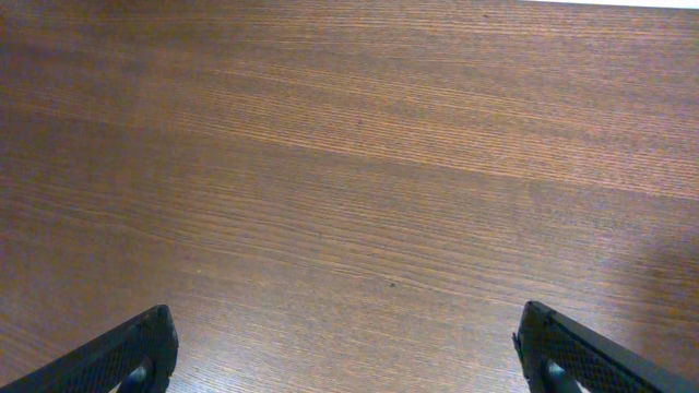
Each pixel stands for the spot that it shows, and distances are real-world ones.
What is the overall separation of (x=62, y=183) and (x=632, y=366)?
46.0 centimetres

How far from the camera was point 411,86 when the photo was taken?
1.025 feet

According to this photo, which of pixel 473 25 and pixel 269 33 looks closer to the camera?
pixel 473 25

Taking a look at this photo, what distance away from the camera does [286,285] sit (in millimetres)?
317

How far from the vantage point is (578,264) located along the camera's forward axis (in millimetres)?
282

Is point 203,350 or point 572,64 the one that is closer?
point 572,64

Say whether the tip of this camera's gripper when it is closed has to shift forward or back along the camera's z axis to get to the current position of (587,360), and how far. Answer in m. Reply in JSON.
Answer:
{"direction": "back", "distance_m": 0.026}

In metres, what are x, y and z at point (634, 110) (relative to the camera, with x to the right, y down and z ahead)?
(0.228, -0.070, 0.283)

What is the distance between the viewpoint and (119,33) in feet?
1.19

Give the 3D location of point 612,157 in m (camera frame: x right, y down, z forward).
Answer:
(0.211, -0.032, 0.283)

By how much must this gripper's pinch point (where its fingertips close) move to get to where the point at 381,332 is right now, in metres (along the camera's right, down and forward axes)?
(0.027, 0.081, 0.207)

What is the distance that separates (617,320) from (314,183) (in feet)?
0.88

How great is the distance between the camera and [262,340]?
0.32 m

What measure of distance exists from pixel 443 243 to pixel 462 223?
0.02 m

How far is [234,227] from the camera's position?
0.33 meters

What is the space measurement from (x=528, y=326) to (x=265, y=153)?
10.97 inches

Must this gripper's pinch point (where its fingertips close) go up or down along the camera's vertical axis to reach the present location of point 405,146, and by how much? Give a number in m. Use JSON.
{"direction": "up", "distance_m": 0.078}

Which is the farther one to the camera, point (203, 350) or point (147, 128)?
point (147, 128)

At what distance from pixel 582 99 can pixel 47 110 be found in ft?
1.70

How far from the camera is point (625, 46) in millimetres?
287

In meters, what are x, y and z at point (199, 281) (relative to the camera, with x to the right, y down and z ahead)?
(-0.142, 0.078, 0.331)

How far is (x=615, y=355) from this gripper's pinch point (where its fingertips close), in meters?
0.06

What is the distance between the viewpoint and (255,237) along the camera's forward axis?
0.33 m

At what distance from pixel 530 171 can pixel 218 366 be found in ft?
1.06

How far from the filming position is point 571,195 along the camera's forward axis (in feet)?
0.94
